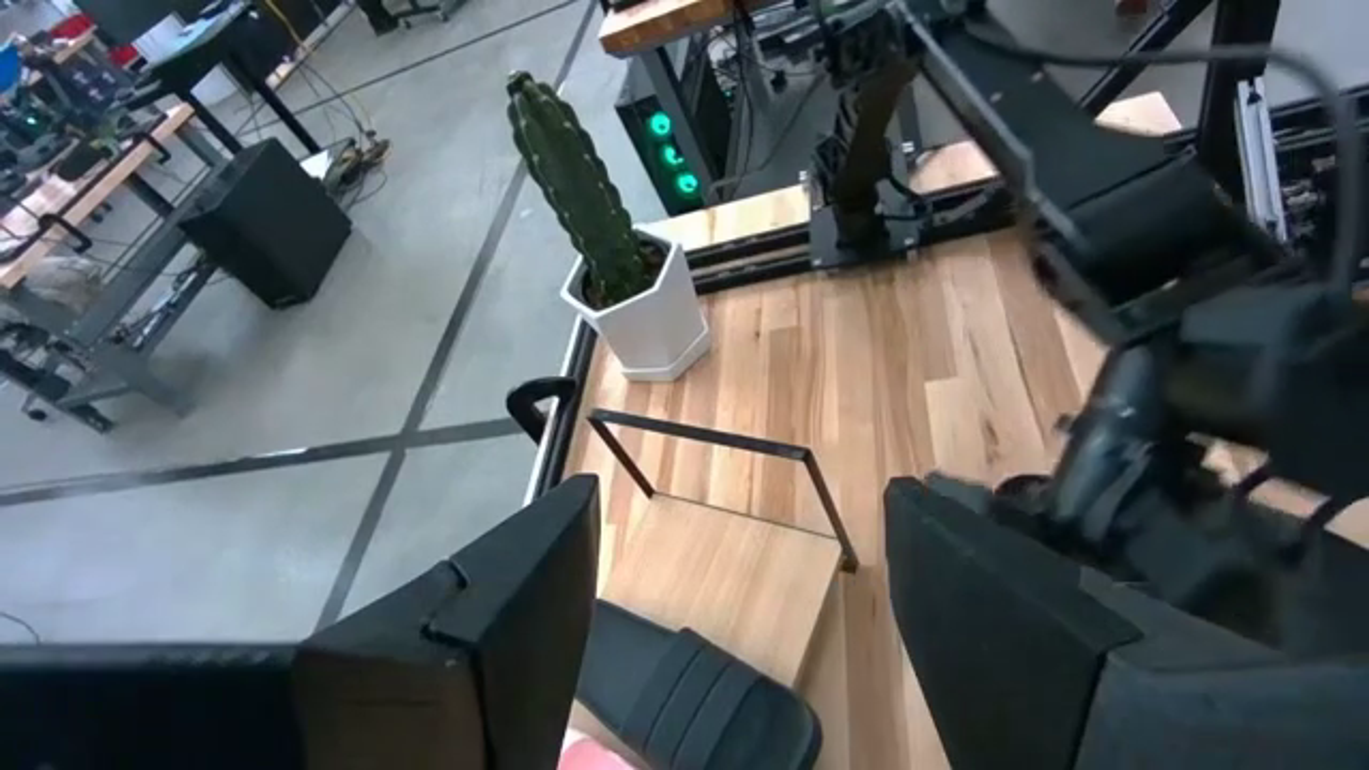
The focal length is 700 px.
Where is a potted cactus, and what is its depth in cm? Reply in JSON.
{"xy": [610, 236], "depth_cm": 72.7}
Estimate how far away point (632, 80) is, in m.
2.320
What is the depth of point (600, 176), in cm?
69.4
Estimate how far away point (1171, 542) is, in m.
0.303
